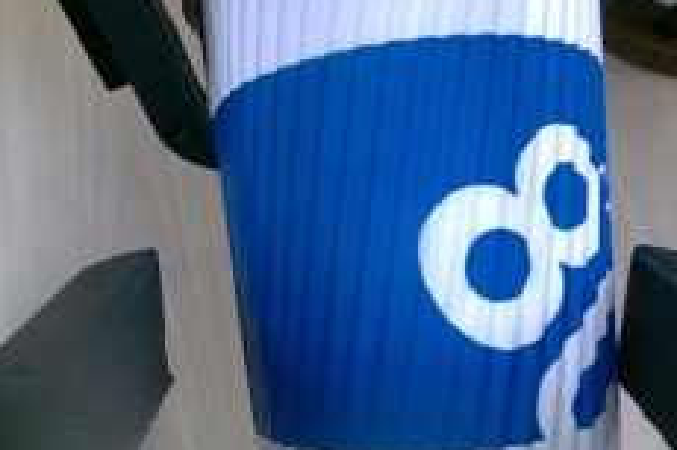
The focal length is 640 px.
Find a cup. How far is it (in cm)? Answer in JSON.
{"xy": [404, 260], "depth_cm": 8.0}
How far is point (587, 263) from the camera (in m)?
0.09
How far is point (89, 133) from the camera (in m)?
0.21
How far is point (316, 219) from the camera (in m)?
0.08
